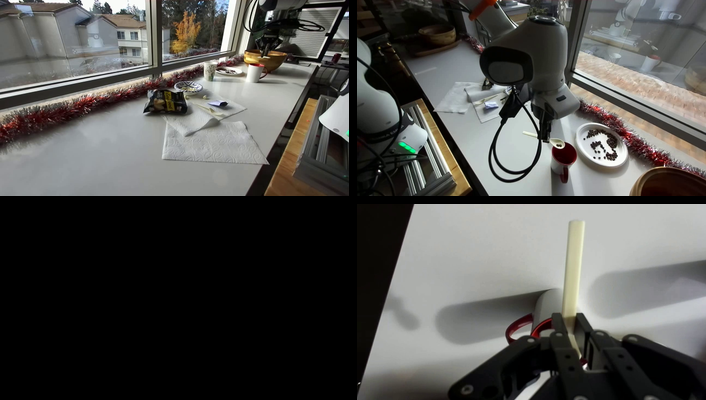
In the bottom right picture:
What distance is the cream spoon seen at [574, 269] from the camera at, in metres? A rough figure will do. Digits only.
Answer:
0.14
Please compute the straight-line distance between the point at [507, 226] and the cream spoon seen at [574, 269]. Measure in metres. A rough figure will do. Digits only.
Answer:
0.19
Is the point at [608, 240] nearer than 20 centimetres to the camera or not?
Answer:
no
